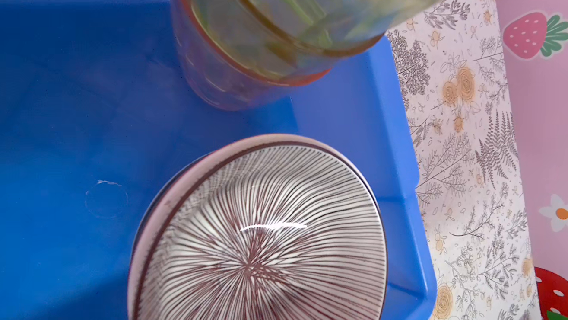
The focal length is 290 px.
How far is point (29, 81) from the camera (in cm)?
15.3
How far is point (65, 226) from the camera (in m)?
0.160
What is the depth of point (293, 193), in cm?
15.1
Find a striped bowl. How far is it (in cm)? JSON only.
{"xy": [261, 260], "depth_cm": 15.6}
